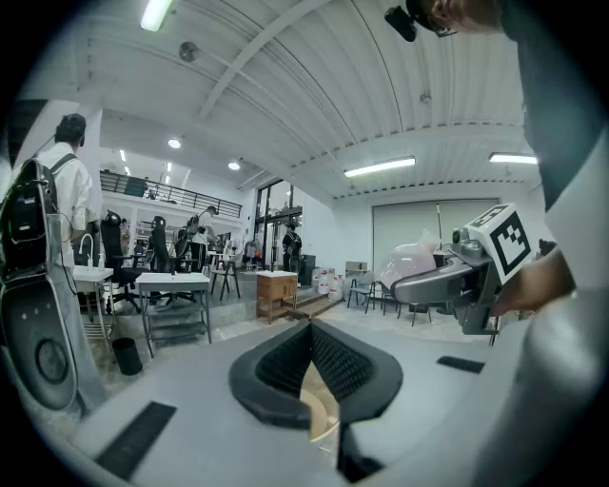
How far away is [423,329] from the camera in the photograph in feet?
5.619

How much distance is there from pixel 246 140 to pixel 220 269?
7.537 ft

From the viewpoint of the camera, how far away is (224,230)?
730.8 centimetres

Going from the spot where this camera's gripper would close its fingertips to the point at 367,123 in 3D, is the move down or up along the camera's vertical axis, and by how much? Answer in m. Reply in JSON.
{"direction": "up", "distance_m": 1.769}

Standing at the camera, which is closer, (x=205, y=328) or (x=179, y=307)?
(x=179, y=307)

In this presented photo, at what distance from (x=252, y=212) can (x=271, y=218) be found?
56.67 inches

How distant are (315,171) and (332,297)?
2866mm

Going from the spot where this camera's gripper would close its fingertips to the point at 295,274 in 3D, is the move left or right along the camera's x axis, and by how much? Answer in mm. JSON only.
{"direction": "left", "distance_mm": 223}

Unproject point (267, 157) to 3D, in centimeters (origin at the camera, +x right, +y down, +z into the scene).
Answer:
(-70.8, -158.7, 227.0)

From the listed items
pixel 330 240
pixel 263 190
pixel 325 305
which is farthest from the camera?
pixel 263 190

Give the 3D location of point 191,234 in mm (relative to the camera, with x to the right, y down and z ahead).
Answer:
(-2042, -212, 2131)

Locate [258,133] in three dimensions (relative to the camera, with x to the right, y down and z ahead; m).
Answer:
(-0.758, -1.738, 1.813)

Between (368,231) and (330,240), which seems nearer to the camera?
(368,231)

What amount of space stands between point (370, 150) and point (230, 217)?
7.082m

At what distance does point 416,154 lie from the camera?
1.898m

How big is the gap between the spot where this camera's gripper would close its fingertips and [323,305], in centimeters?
296.9

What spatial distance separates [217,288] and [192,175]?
649.1 centimetres

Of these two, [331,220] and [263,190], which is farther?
[263,190]

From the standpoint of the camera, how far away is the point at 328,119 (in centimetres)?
156.3

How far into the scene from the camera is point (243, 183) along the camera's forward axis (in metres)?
7.259

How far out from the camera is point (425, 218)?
295.9 cm

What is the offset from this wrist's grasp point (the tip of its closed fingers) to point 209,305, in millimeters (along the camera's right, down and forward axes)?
(-1396, 791, 1617)

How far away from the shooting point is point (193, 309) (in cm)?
126.4

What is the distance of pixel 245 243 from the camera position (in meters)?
7.127

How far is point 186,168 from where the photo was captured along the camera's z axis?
5204mm

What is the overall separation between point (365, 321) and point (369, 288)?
3.268 ft

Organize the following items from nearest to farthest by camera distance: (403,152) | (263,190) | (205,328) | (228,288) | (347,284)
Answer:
(205,328) → (403,152) → (228,288) → (347,284) → (263,190)
